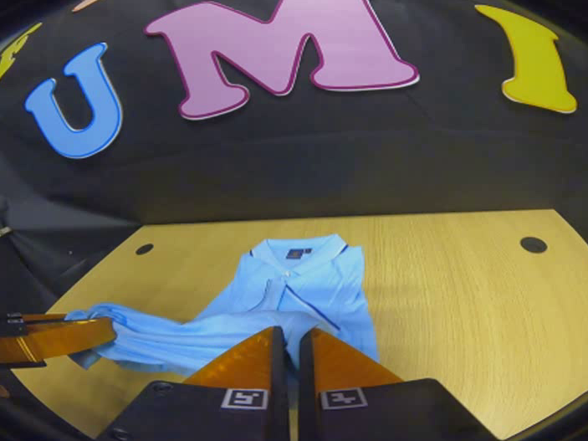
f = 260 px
Q1. From the camera's point of view, which is nearer: the spot at [131, 161] or the spot at [234, 63]?
A1. the spot at [234, 63]

Q2. Identify whichever of the spot at [120, 230] and the spot at [391, 80] lies farther from the camera.
A2. the spot at [120, 230]

Q3. Is the distance from the camera to the spot at [470, 291] smaller than the distance from the camera to the spot at [162, 105]? Answer yes or no.
A3. yes

Q4. quick q: the spot at [334, 135] under 23 cm from the cam? Answer yes or no.
A4. no

Q5. what's the real distance the spot at [131, 161] to the spot at [234, 63]
Use cm. A rough figure will do.
A5. about 36 cm

Q6. How far apart, point to point, are the spot at [470, 291] and the spot at [334, 135]? Use cm. A rough figure will do.
A6. about 36 cm

Q7. Estimate how far the spot at [162, 105] lies from the spot at [391, 80] in the physical scene. Use cm. A rough figure will do.
A7. about 39 cm

